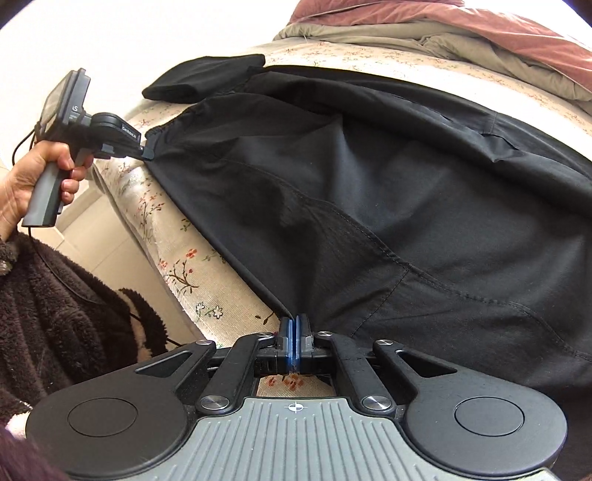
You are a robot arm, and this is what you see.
### Does the gap between the lens and the point at column 379, row 360 exceed 100 mm? (yes/no)
No

### Does the gap between the lens and the point at column 490, row 77 exceed 240 mm? (yes/no)
Yes

### Does the gap between the lens and the point at column 283, row 121 exceed 200 mm? (yes/no)
Yes

### Does the gap between the lens and the point at column 386, row 139 exceed 200 mm? (yes/no)
Yes

### Does the gap between the lens and the point at column 238, row 284 exceed 130 mm? (yes/no)
Yes

